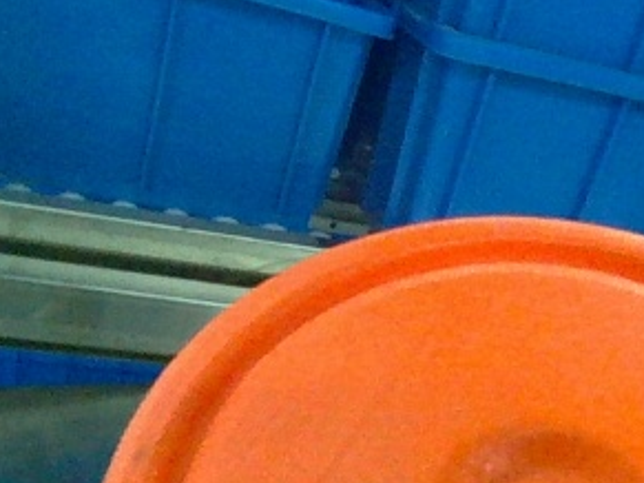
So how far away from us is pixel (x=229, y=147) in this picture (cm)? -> That's 65.1 cm.
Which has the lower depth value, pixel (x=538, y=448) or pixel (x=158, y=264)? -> Pixel (x=538, y=448), I think.
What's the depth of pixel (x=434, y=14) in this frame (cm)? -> About 61.1 cm from the camera.
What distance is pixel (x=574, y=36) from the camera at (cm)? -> It's roughly 61.0 cm from the lens.
